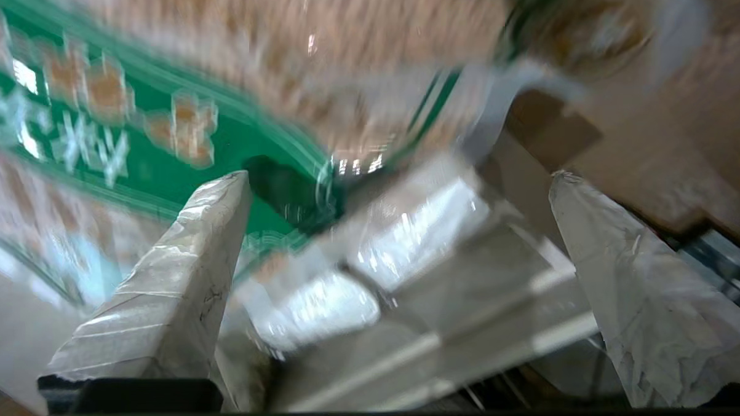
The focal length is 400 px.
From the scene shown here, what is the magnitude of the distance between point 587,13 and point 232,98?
8.0 cm

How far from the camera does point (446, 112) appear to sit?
0.096m

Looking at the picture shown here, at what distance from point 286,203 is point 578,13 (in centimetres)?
9.2

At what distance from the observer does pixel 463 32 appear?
7.9cm

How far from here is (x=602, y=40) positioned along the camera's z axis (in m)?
0.079

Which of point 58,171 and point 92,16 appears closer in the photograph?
point 92,16

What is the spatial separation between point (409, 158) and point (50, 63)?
0.091 meters

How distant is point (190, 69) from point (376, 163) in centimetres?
5.1

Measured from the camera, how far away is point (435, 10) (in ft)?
0.248

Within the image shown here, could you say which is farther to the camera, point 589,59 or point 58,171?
point 58,171

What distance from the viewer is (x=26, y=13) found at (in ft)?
0.280

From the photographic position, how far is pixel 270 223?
5.46 inches

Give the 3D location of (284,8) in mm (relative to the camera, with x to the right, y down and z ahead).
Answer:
(-17, -40, 79)

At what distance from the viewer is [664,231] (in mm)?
823

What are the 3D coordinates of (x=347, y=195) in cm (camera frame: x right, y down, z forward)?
(-0.6, -0.4, 11.8)

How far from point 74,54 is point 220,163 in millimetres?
43

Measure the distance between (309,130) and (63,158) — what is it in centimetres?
8.1

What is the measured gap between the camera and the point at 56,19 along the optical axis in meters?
0.086

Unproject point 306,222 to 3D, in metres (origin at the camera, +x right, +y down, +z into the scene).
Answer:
(-0.021, 0.004, 0.132)

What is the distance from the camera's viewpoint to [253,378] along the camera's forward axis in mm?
770
